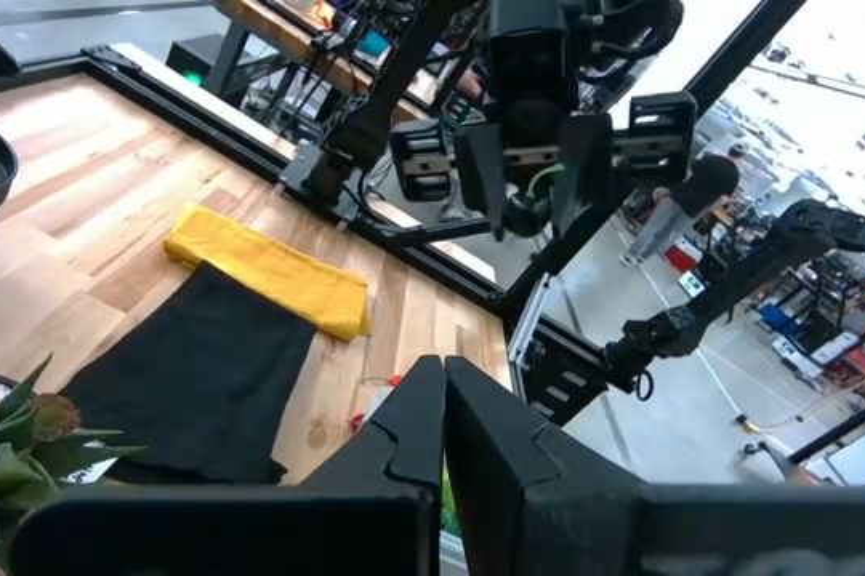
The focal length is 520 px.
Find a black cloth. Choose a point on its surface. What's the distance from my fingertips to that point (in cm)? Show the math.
Where the fingertips would meet: at (452, 382), depth ≈ 11.0 cm
Black cloth: at (188, 386), depth ≈ 42.6 cm
Forward = object depth - fingertip depth = 42.6 - 11.0 = 31.6 cm
Right of the fingertips ≈ -18.8 cm
Down from the fingertips ≈ 5.9 cm
Straight-line distance = √(forward² + right² + down²) = √(31.6² + (-18.8)² + 5.9²) = 37.2 cm
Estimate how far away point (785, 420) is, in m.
4.117
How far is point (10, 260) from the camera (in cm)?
43.0
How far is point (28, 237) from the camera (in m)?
0.457
